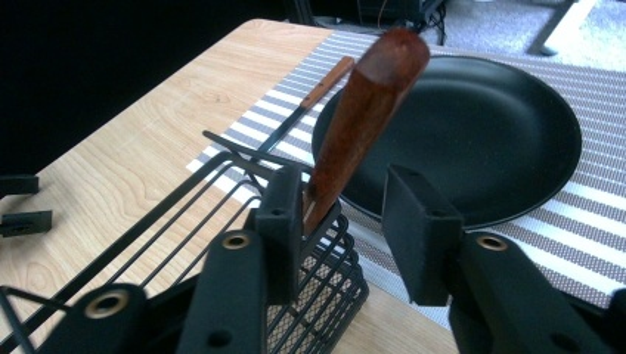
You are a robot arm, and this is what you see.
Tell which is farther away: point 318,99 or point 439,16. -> point 439,16
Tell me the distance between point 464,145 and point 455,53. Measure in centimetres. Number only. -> 15.6
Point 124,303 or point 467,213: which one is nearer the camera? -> point 124,303
